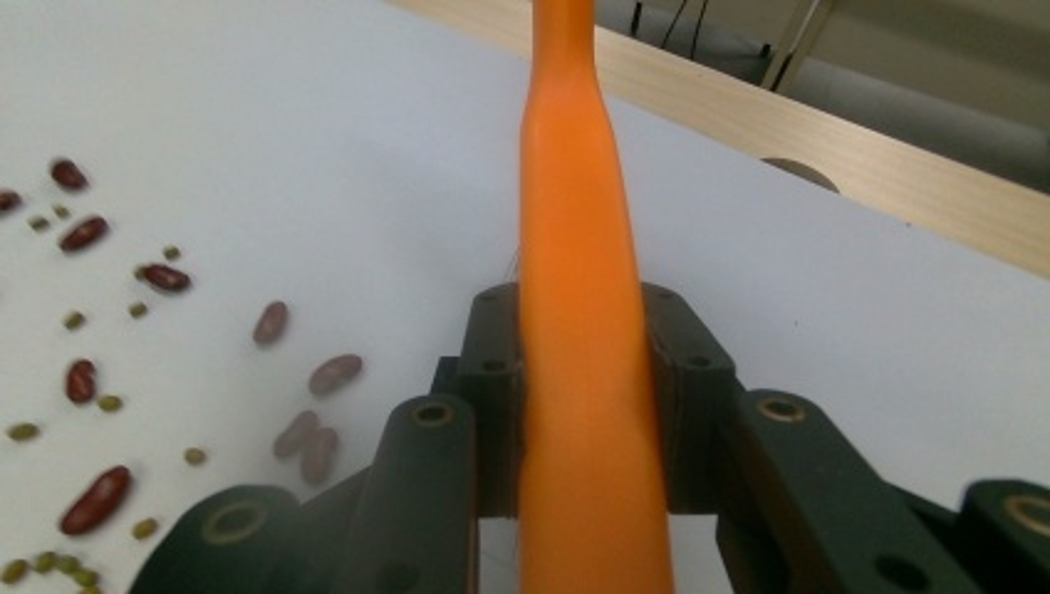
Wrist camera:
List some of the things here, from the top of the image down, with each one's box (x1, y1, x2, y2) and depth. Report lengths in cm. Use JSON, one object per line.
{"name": "red kidney bean", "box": [50, 158, 89, 191], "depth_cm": 20.3}
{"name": "red kidney bean", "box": [59, 215, 109, 252], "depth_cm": 18.9}
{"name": "red kidney bean", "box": [139, 265, 191, 292], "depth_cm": 17.7}
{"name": "red kidney bean", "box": [253, 299, 287, 346], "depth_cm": 17.2}
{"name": "red kidney bean", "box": [310, 354, 364, 396], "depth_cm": 16.3}
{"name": "red kidney bean", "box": [67, 359, 97, 403], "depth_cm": 15.3}
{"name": "red kidney bean", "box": [272, 411, 319, 458], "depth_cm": 15.2}
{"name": "red kidney bean", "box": [300, 428, 339, 485], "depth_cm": 14.7}
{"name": "red kidney bean", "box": [59, 465, 131, 535], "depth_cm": 13.4}

